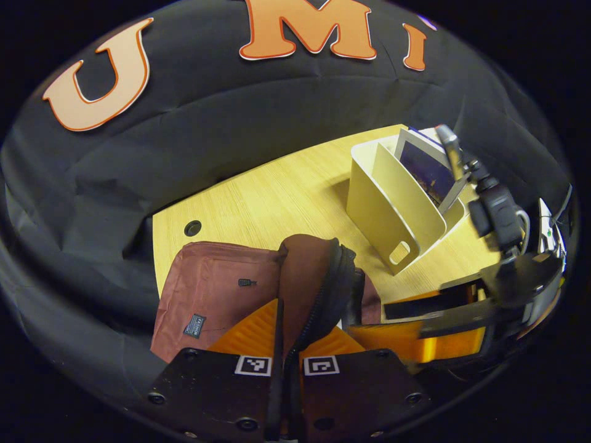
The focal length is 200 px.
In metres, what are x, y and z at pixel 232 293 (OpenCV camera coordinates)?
(-0.109, 0.144, 0.311)

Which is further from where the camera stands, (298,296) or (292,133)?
(292,133)

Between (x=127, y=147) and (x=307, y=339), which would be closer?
(x=307, y=339)

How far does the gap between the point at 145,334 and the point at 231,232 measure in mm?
448

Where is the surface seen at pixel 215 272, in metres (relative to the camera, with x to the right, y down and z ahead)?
(-0.146, 0.107, 0.327)

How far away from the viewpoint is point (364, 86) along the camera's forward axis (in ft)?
1.412

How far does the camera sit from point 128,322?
332 millimetres

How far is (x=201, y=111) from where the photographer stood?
32.6 cm

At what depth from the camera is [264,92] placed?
352mm

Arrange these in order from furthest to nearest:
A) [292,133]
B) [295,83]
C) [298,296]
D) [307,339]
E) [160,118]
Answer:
[292,133] → [295,83] → [160,118] → [298,296] → [307,339]

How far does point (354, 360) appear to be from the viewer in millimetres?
61

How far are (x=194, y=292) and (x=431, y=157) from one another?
0.514m

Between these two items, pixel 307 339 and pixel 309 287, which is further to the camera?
pixel 309 287

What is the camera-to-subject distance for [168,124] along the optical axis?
31.4 cm

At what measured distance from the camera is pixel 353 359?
6.2cm

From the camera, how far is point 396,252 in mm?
404

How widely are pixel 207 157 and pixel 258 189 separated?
181 mm

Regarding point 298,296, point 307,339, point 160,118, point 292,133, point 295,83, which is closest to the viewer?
point 307,339

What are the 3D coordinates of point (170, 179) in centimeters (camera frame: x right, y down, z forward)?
(-34.2, -13.4, 45.3)

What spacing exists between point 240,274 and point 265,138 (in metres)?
0.406

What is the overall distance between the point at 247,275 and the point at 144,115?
1.427ft

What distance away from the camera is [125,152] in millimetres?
306

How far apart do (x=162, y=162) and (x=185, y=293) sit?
358 millimetres
